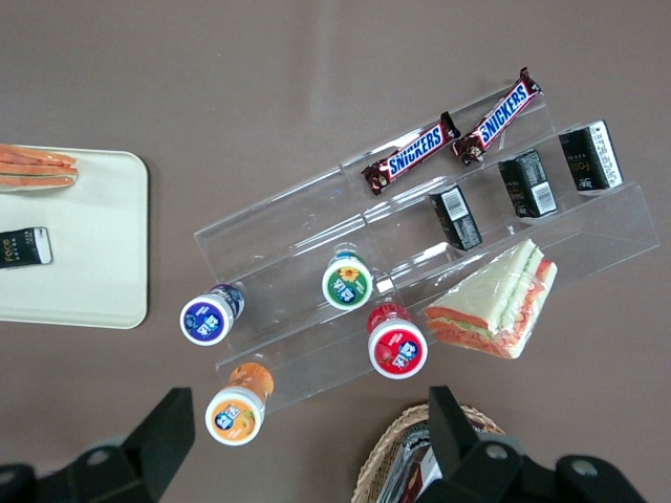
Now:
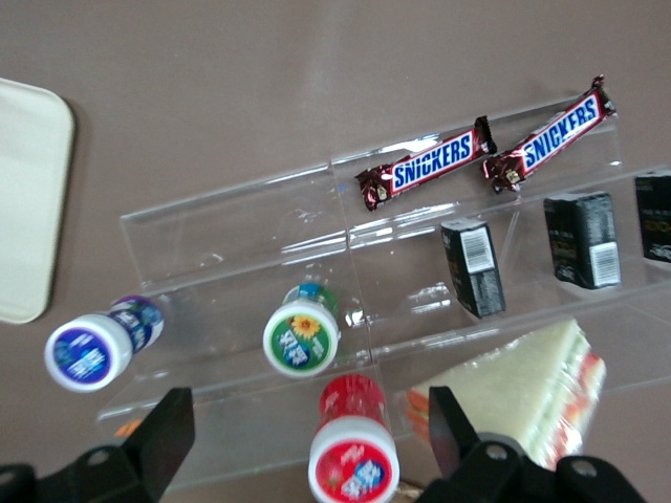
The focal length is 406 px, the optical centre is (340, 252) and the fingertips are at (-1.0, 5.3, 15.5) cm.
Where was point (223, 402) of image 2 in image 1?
[301, 341]
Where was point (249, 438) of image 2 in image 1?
[322, 363]
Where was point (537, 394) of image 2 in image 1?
[505, 282]
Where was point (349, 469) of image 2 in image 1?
[395, 350]
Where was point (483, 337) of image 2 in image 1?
[471, 263]
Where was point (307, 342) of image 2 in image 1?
[352, 284]
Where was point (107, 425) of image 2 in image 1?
[222, 372]
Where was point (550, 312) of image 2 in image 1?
[513, 237]
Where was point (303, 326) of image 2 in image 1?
[347, 274]
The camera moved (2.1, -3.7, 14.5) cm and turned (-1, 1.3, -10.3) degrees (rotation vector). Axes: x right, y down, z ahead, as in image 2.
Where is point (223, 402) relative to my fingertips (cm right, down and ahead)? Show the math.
In image 1: (301, 341)
Lens distortion: small
With the camera's turn undone = (301, 341) rotated by (1, -1.3, 10.3) degrees = (277, 325)
Parallax in y = 325 - 402 = -77 px
Pixels from centre = 325 - 252 = 73 px
Depth = (focal length · move down - pixels from centre · move ahead) / parallax = (406 · (-3.7) - 73 · 14.5) / (-77) = (-1502.2 - 1058.5) / (-77) = -2560.7 / (-77) = 33.3 cm
Right of the camera ≈ -9.6 cm
Down from the camera ≈ 12.5 cm
Offset = (right, down, depth) - fingertips = (-9.6, 12.5, 33.3) - (-1.0, 5.3, 15.5) = (-8.6, 7.2, 17.8) cm
Between the fingers? no
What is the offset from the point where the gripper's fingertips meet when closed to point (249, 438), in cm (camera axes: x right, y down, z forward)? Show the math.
In image 1: (322, 363)
Lens distortion: small
With the camera's turn undone = (322, 363) rotated by (1, -1.3, 10.3) degrees = (294, 350)
Parallax in y = 350 - 438 = -88 px
Pixels from centre = 350 - 252 = 98 px
Depth = (focal length · move down - pixels from centre · move ahead) / parallax = (406 · (-3.7) - 98 · 14.5) / (-88) = (-1502.2 - 1421) / (-88) = -2923.2 / (-88) = 33.2 cm
Right of the camera ≈ -7.5 cm
Down from the camera ≈ 15.4 cm
Offset = (right, down, depth) - fingertips = (-7.5, 15.4, 33.2) - (-1.0, 5.3, 15.5) = (-6.5, 10.1, 17.7) cm
Between the fingers? no
